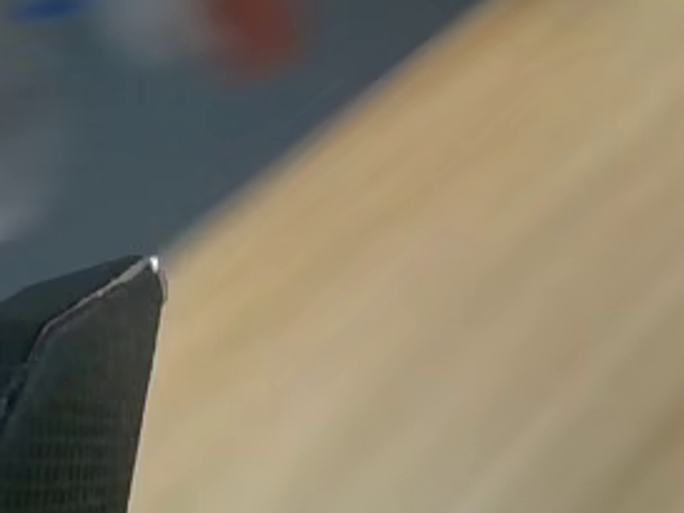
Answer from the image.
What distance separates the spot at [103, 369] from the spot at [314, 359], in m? Roughly 0.149 m.
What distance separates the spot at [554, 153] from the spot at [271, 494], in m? Roughly 0.117 m.
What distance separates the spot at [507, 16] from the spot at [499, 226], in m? Roughly 0.069 m.
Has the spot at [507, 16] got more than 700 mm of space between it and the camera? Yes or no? No.
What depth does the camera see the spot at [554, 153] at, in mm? Roughly 264 mm.
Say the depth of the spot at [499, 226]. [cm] Roughly 25.4 cm.
